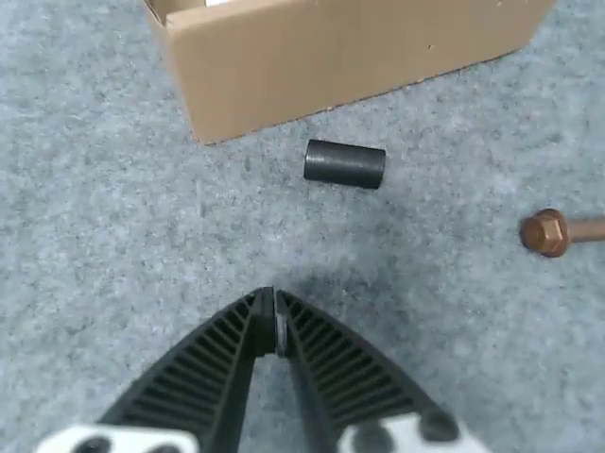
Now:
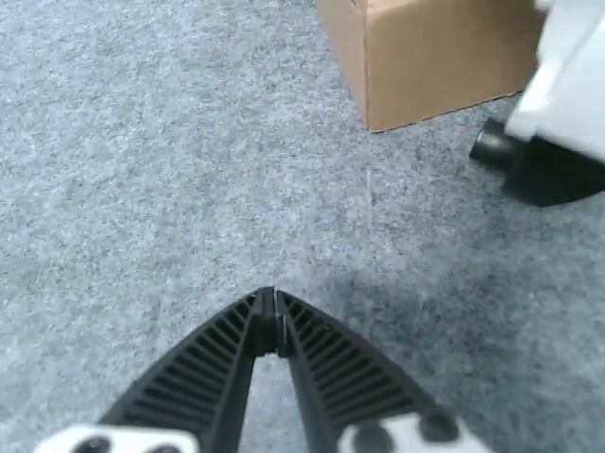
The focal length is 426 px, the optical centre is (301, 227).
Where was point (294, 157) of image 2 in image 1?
[124, 170]
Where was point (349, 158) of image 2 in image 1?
[180, 170]
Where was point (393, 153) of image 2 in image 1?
[224, 164]
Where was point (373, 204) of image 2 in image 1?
[203, 215]
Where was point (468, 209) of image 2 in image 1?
[292, 216]
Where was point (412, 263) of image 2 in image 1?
[241, 271]
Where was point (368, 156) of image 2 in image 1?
[199, 167]
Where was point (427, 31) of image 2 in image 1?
[234, 50]
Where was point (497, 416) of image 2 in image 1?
hidden
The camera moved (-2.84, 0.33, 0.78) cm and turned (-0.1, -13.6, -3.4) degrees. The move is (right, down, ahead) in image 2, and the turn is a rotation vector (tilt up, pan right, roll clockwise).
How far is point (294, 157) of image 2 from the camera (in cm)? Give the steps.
In image 1: (124, 170)
Lens distortion: small
Without the rotation = (124, 170) rotated by (0.1, 13.6, 3.4) degrees = (237, 166)
Shift in x = 237 - 294 = -57 px
Pixels from centre = 237 - 301 = -64 px
Depth = (focal length * move right - pixels from centre * move ahead) / shift = (426 * (-2.84) - (-64) * 0.78) / (-57) = (-1209.84 - (-49.92)) / (-57) = -1159.92 / (-57) = 20.3 cm
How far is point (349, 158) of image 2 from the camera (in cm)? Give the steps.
In image 1: (180, 170)
Lens distortion: small
Without the rotation = (180, 170) rotated by (0.1, 13.6, 3.4) degrees = (288, 167)
Shift in x = 288 - 349 = -61 px
Pixels from centre = 288 - 301 = -13 px
Depth = (focal length * move right - pixels from centre * move ahead) / shift = (426 * (-2.84) - (-13) * 0.78) / (-61) = (-1209.84 - (-10.14)) / (-61) = -1199.7 / (-61) = 19.7 cm
